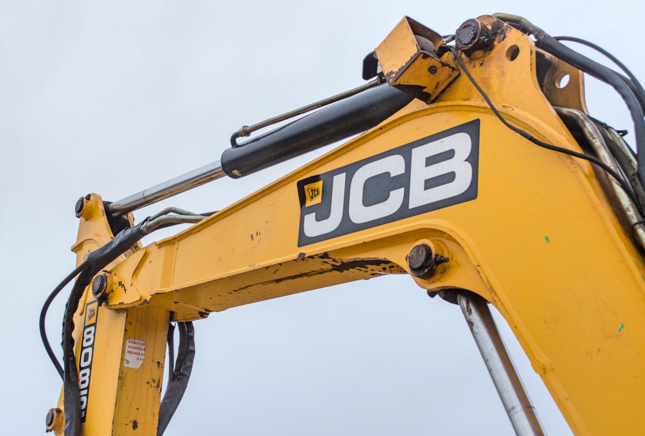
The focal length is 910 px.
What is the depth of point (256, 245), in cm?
258.4
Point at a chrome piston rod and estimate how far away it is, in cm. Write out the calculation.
Pixel: (167, 189)
Edges: (109, 212), (221, 167)
Size in pixels = √((221 − 109)² + (212 − 167)²) = 121 px
Real size ≈ 43.0 cm
Depth = focal length × real size ÷ size in pixels = 910 × 43.0 ÷ 121 = 323.4 cm
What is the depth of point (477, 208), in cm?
210.0
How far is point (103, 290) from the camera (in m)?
3.043
